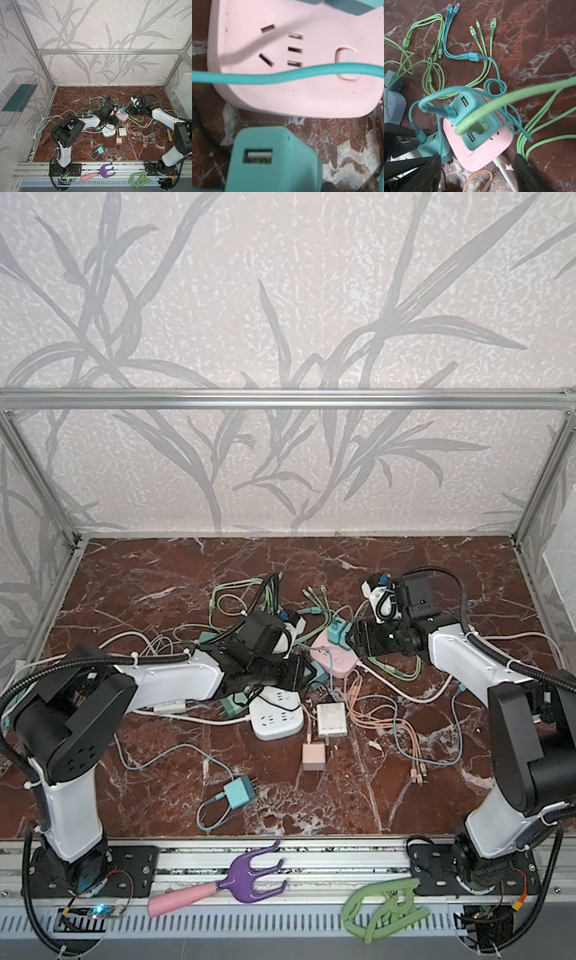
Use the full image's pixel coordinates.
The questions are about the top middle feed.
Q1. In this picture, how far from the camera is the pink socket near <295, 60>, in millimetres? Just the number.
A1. 106

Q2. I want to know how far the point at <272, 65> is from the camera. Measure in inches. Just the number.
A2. 4.0

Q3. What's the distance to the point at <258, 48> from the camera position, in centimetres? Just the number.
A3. 9.7

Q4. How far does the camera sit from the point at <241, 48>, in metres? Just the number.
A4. 0.094

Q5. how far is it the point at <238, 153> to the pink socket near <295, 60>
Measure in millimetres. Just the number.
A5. 45

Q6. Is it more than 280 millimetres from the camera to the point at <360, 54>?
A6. Nope.

